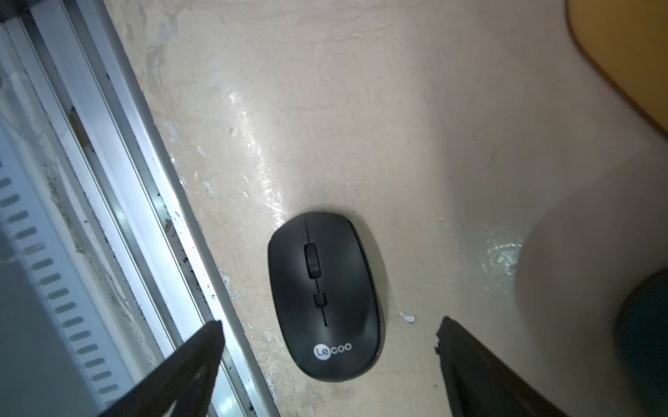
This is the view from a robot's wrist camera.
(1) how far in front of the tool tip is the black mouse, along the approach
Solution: approximately 3.2 cm
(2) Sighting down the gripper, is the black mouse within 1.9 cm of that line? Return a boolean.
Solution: true
